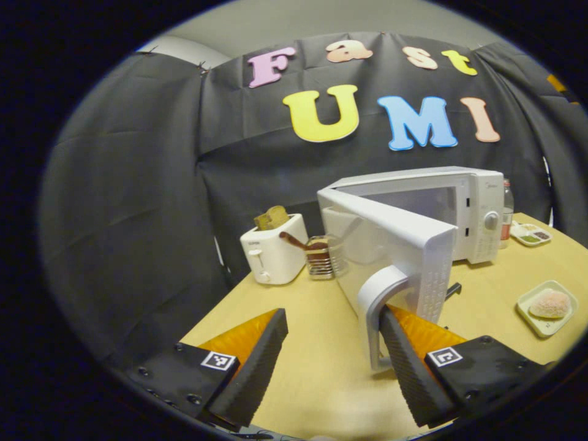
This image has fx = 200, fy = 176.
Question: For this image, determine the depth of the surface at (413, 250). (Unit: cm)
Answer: 10.2 centimeters

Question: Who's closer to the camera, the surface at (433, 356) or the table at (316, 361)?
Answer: the surface at (433, 356)

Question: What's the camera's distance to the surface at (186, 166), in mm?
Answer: 782 millimeters

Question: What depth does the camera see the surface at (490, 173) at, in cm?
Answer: 24.6 centimeters

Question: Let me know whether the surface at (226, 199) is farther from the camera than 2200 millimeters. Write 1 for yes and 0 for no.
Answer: 0

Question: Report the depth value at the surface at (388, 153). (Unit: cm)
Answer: 71.8 centimeters

